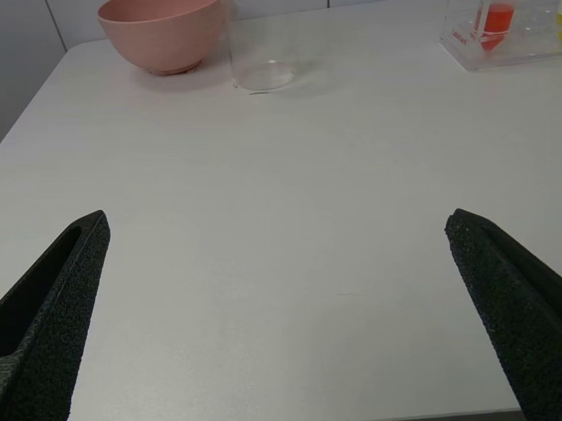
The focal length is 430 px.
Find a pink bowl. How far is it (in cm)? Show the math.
Pixel: (163, 32)
Opposite edges: (108, 37), (218, 37)
Size in the image = 218 - 108 = 110 px
True size: about 12.3 cm
Distance from the camera = focal length * true size / size in the image = 430 * 12.3 / 110 = 48.1 cm
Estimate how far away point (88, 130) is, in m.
0.445
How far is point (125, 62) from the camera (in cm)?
55.4
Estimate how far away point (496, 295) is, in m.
0.098
